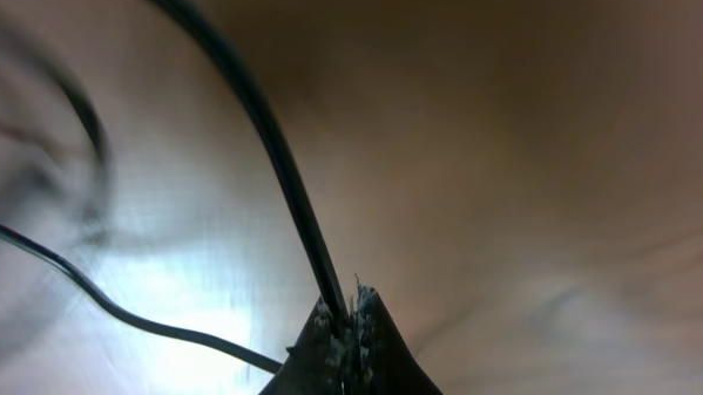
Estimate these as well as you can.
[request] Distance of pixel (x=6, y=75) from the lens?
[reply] Maybe 13.0 cm.
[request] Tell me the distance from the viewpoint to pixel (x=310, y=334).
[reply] Roughly 7.5 cm from the viewpoint.
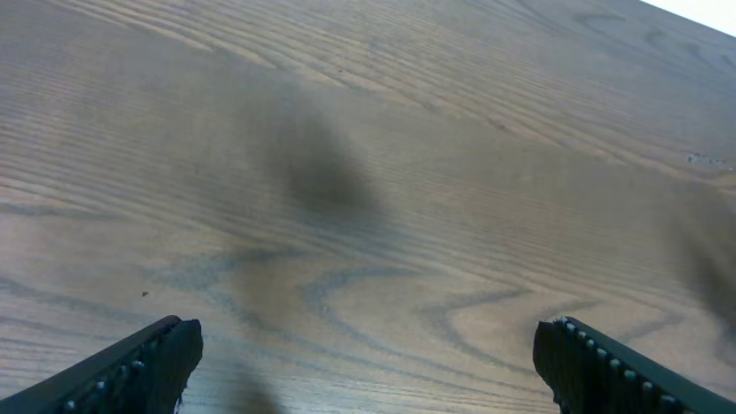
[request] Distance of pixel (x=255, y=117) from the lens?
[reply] Maybe 34.8 cm.
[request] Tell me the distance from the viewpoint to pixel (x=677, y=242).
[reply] Roughly 44.0 cm from the viewpoint.
